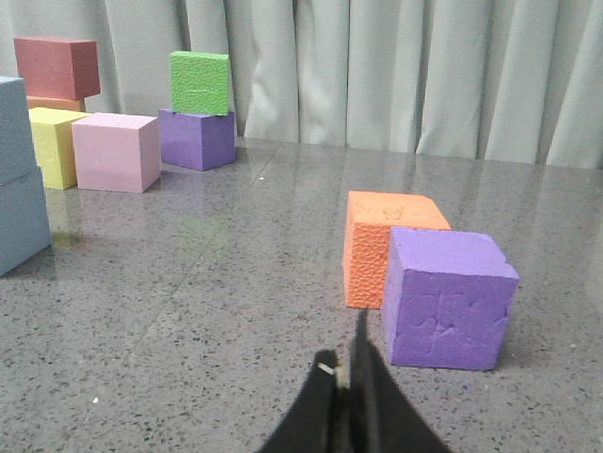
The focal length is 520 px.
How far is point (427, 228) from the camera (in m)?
0.32
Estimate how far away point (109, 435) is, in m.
0.22
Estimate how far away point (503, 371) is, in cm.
28.9
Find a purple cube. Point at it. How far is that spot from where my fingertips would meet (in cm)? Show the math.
Where the fingertips would meet: pixel (351, 388), depth ≈ 11.7 cm
Purple cube: pixel (451, 282), depth ≈ 26.5 cm
Ahead = object depth - fingertip depth = 26.5 - 11.7 = 14.8 cm
Right of the fingertips ≈ 5.4 cm
Down from the fingertips ≈ -1.3 cm
Straight-line distance = √(ahead² + right² + down²) = √(14.8² + 5.4² + (-1.3)²) = 15.8 cm
